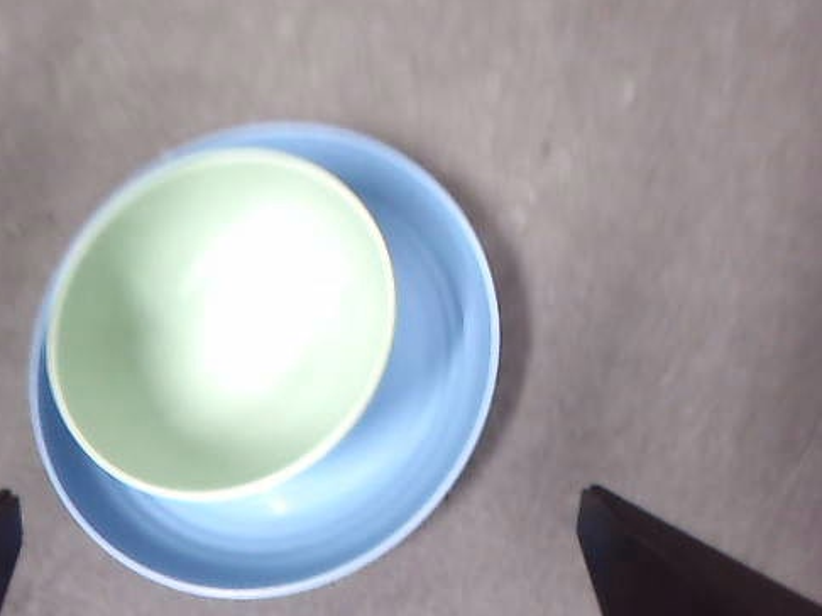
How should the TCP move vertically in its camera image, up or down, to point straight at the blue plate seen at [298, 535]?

down

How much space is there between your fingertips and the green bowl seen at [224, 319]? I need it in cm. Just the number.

23.1

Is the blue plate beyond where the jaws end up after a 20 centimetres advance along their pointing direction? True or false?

False

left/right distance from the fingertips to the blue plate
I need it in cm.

left: 0.1

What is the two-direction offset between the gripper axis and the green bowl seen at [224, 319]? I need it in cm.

left: 3.5, down: 4.9

